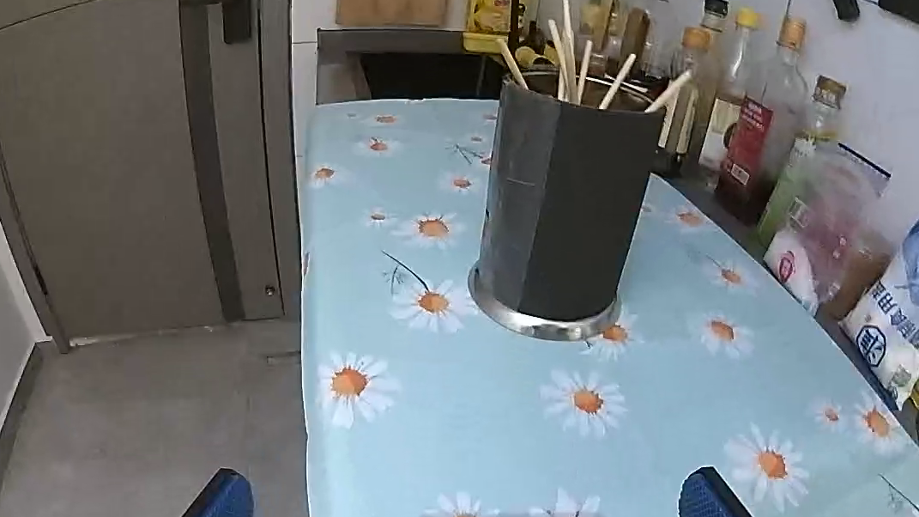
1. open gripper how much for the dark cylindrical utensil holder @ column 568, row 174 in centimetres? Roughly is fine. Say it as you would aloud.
ten centimetres
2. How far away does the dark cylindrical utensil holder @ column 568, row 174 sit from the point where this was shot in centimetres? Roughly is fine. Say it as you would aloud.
thirty centimetres
